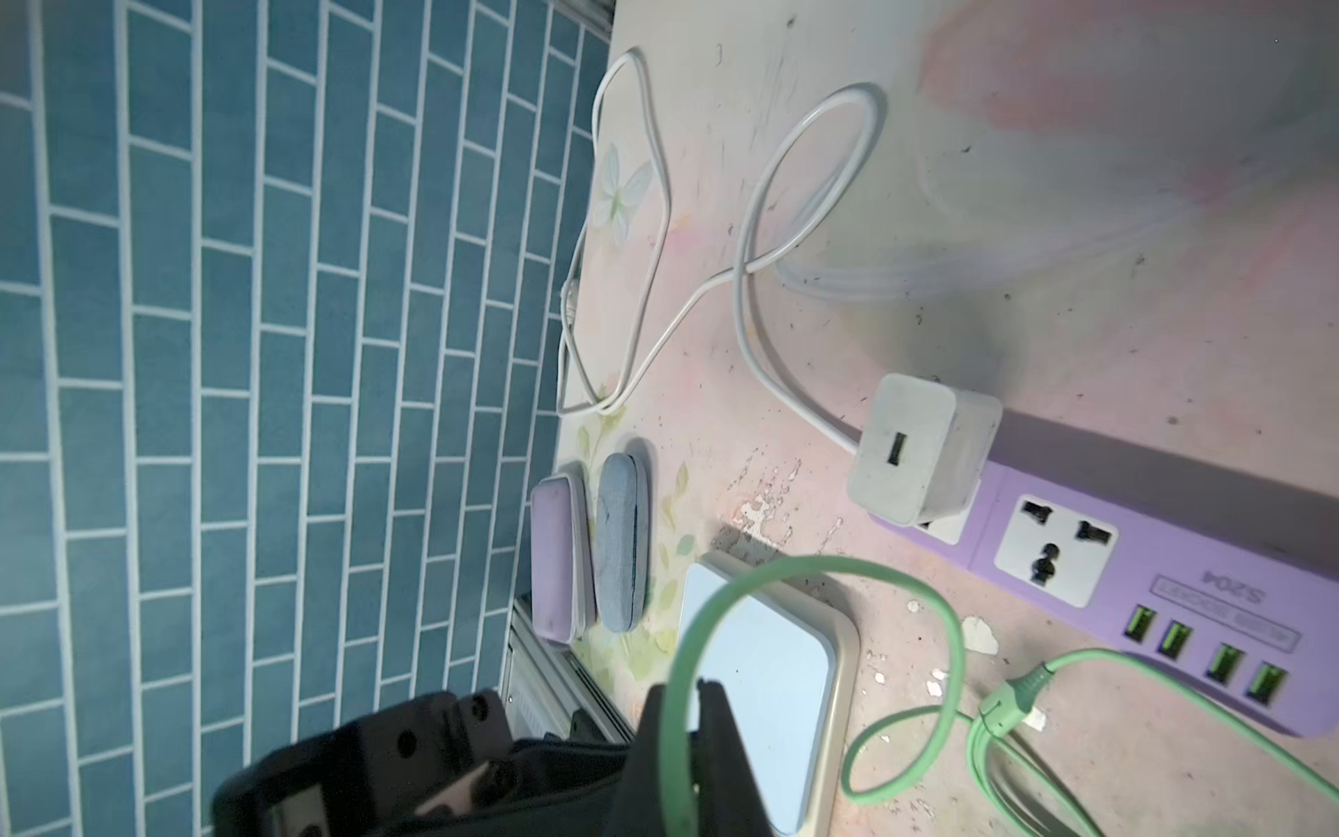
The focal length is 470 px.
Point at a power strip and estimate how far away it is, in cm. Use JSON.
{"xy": [1158, 550], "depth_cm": 17.3}
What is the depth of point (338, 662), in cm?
56.7
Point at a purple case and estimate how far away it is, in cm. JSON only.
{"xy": [553, 559], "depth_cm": 53.2}
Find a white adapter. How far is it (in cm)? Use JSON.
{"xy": [920, 450], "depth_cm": 18.3}
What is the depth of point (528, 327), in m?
0.619
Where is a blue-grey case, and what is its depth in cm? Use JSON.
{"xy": [621, 538], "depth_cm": 43.2}
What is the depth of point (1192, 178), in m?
0.190
